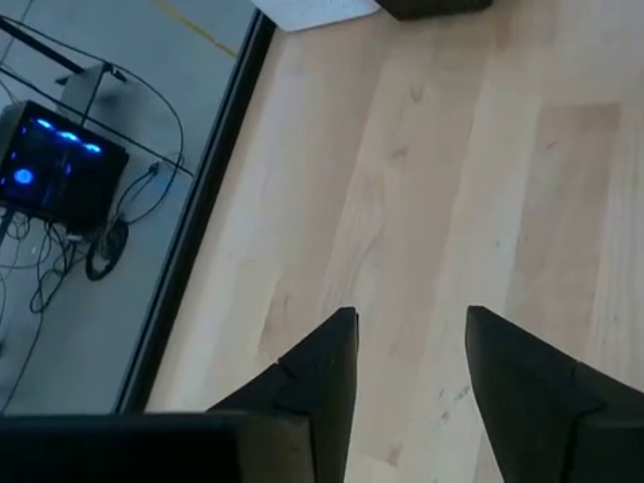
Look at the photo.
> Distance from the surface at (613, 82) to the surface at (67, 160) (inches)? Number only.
96.5
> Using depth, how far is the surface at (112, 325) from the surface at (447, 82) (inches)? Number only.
80.1
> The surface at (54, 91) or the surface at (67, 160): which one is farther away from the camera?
surface at (54, 91)
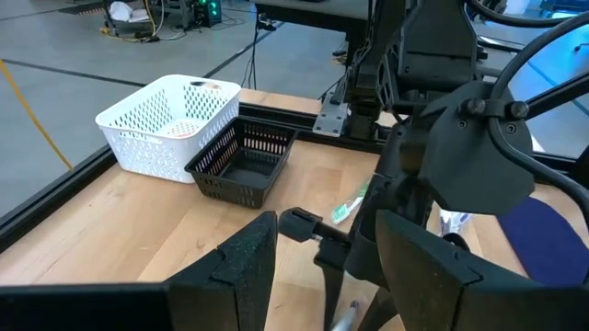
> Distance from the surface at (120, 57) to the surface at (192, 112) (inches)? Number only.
130.8
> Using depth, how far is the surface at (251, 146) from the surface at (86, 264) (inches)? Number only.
10.9
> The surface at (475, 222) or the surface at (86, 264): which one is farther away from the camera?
surface at (475, 222)
